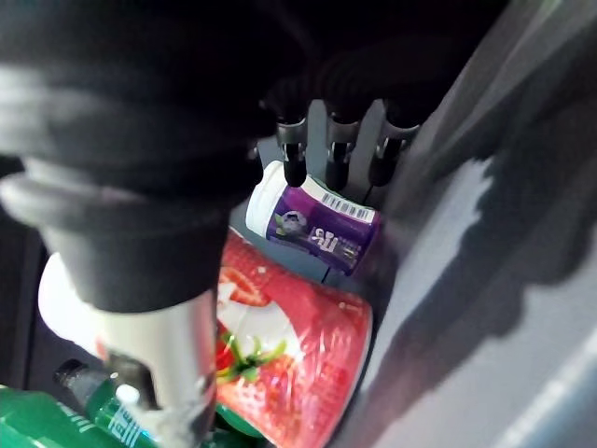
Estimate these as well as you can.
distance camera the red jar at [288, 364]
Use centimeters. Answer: 11.3 cm
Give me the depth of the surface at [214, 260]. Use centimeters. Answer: 6.7 cm
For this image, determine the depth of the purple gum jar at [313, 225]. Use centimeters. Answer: 25.3 cm
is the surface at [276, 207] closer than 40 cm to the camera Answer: yes
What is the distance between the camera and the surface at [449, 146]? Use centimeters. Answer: 16.2 cm
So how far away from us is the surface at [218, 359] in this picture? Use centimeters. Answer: 11.5 cm
